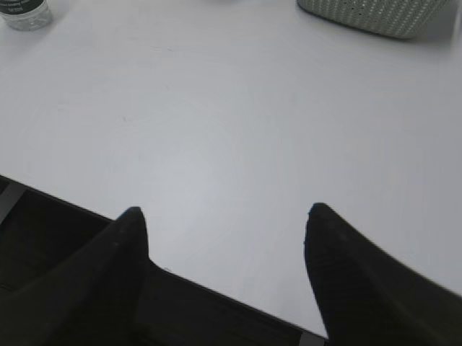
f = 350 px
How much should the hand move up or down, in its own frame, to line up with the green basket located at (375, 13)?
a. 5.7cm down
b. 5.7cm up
b
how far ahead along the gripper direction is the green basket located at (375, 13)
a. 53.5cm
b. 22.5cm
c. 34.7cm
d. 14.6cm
c
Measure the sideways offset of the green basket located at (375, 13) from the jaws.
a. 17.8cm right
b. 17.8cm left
a
